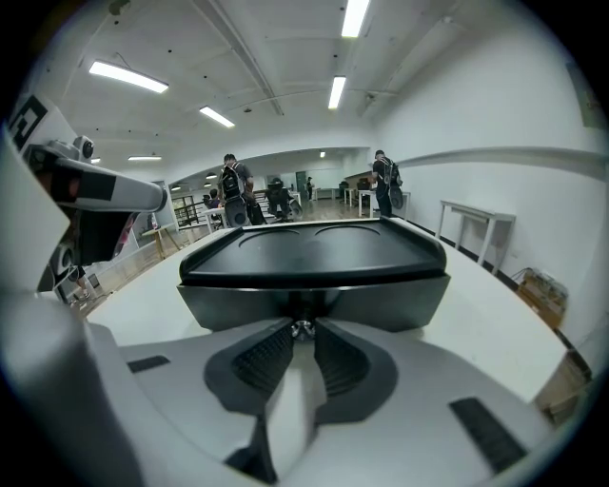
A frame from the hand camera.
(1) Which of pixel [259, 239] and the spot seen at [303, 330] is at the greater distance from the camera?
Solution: pixel [259, 239]
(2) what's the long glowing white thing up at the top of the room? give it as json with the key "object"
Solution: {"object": "ceiling light"}
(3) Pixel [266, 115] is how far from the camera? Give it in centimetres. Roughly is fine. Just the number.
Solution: 321
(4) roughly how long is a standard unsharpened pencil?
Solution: it's about 19 centimetres long.
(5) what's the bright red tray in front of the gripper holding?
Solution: the tray is black, not red
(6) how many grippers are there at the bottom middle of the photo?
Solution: there's one gripper there.
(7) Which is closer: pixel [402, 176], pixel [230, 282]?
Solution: pixel [230, 282]
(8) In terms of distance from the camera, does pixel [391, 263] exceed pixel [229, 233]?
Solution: No.
